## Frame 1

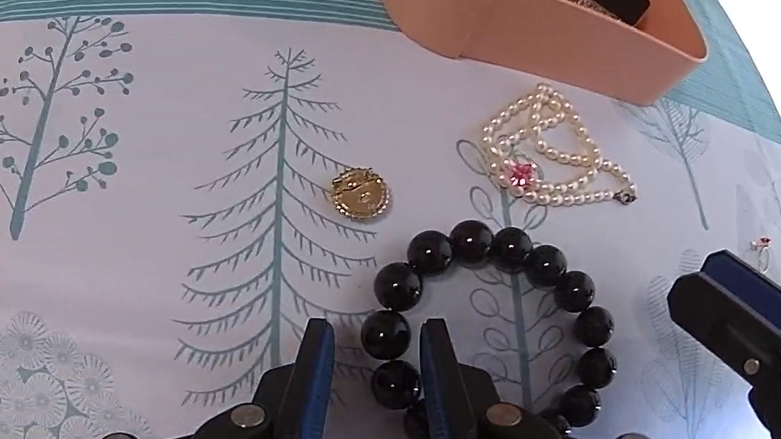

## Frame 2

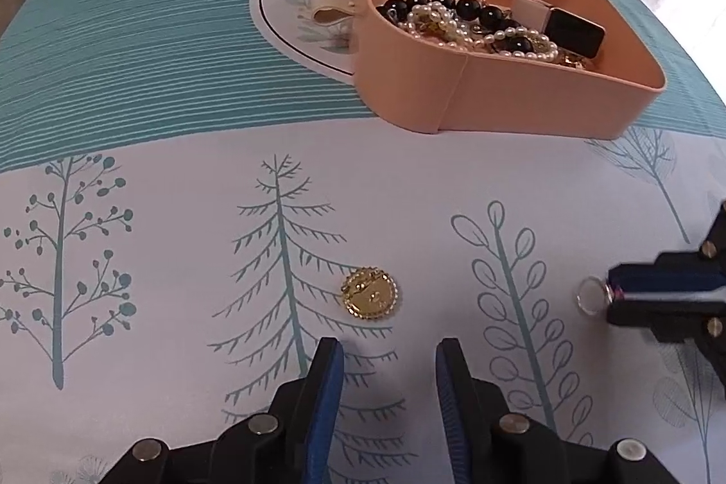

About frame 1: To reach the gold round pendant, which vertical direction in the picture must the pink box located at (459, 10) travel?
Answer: Down.
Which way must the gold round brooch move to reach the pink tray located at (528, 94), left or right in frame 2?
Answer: Right.
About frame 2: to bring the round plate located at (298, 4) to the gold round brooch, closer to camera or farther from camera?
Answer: Closer.
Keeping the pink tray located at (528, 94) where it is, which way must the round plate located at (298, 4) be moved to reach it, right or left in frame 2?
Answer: Right.
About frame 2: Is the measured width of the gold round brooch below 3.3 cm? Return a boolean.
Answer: True
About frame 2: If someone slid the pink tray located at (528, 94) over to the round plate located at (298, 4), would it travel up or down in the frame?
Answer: Up.
